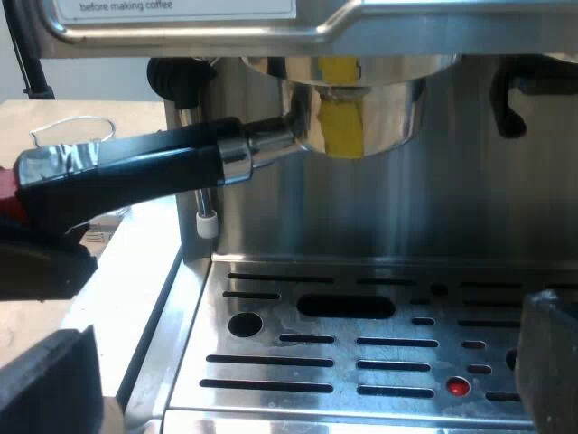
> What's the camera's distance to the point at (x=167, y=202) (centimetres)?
The point at (x=167, y=202) sits about 41.4 cm away.
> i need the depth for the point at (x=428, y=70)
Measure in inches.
It's about 7.5 in away.
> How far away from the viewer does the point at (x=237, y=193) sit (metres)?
It's 0.326 m away.
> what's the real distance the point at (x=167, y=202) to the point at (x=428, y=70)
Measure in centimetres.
Approximately 26.7 cm.
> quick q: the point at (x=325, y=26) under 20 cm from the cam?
yep
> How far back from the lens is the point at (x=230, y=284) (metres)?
The depth is 0.335 m.
